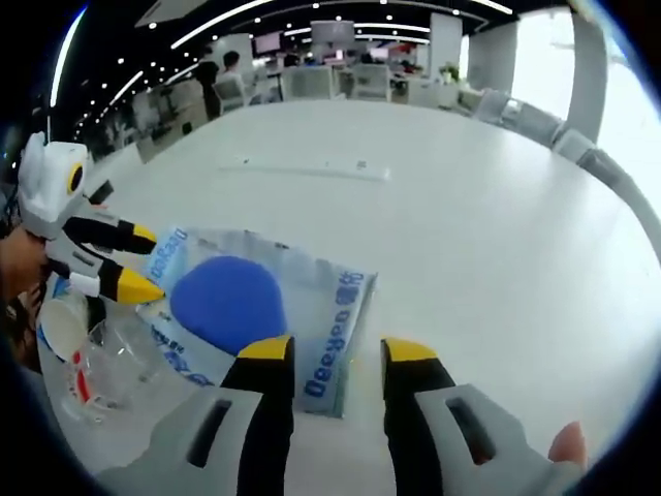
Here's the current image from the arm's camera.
### Say which is nearer to the lens: the spot at column 207, row 169 or the spot at column 281, row 367.
the spot at column 281, row 367

### what is distance of the spot at column 195, row 277 to the camera
In cm, please.
around 16.0 cm

### The spot at column 262, row 272 and the spot at column 497, row 169: which is further from the camera?
the spot at column 497, row 169

### What distance is the spot at column 417, row 115 from the camera at (cm)?
around 54.7 cm

### Kindly provide the distance between the spot at column 281, row 367 and the spot at column 262, row 272. In cm, please.
around 9.5 cm

### Distance of the spot at column 485, row 285 from the lens (cm)?
around 15.6 cm

